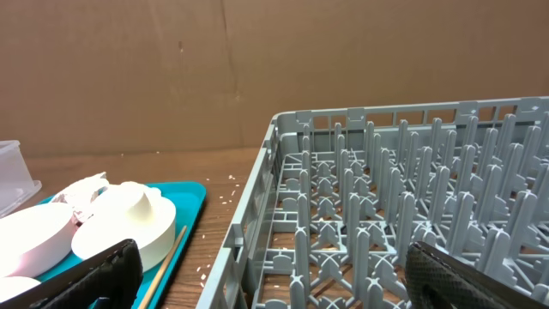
Q1. how much left or right till im lined up with the wooden stick at (166, 262)
A1. 13 centimeters to the left

Q2. To point my fingers straight at the wooden stick at (166, 262), up or down in my image?
A2. Down

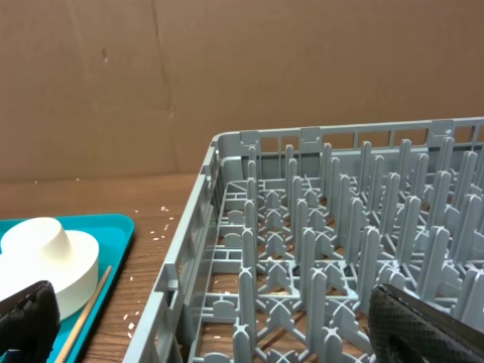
Q3. how much left or right till im lined up with the wooden stick at (77, 328)
A3. 13 centimeters to the left

Q4. To point my fingers straight at the wooden stick at (77, 328), up or down in my image?
A4. Down

